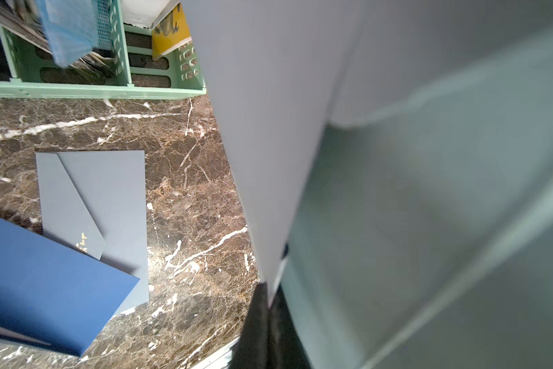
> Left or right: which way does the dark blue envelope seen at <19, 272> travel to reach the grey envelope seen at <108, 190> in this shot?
Right.
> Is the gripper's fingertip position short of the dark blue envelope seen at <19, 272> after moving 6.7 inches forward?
No.
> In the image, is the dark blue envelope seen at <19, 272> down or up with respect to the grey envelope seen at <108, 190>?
Down.
